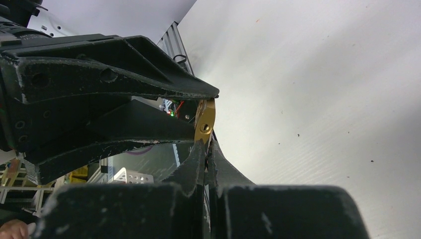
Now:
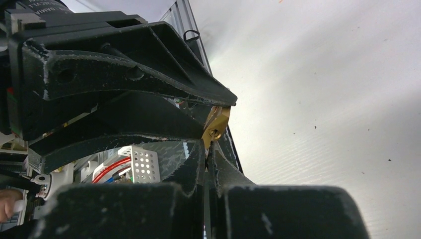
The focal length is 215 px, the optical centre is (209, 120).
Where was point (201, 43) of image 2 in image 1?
[190, 65]
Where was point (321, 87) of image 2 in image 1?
[300, 96]
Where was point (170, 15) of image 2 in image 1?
[161, 44]
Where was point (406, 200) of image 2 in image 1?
[393, 202]
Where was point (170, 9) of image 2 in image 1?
[162, 38]
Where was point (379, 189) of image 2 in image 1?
[366, 193]
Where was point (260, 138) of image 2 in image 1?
[247, 151]
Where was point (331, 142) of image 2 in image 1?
[314, 149]
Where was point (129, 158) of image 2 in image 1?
[124, 182]
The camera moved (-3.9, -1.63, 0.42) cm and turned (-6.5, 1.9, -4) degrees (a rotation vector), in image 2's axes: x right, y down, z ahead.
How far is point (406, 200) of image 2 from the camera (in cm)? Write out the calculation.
Same point in image 1: (393, 202)
Lens distortion: small
With the camera's turn undone = (393, 202) rotated by (6.5, -1.9, 4) degrees = (370, 185)
Disparity in x = 370 - 406 = -36 px
Pixels from centre = 370 - 209 = 161 px
Depth = (focal length × move right - pixels from centre × move ahead) / disparity = (215 × (-3.9) - 161 × 0.42) / (-36) = (-838.5 - 67.62) / (-36) = -906.12 / (-36) = 25.2 cm
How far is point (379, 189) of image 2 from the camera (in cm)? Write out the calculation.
Same point in image 1: (366, 193)
Lens distortion: small
With the camera's turn undone = (366, 193) rotated by (6.5, -1.9, 4) degrees = (346, 175)
Disparity in x = 346 - 379 = -33 px
Pixels from centre = 346 - 209 = 137 px
Depth = (focal length × move right - pixels from centre × move ahead) / disparity = (215 × (-3.9) - 137 × 0.42) / (-33) = (-838.5 - 57.54) / (-33) = -896.04 / (-33) = 27.2 cm
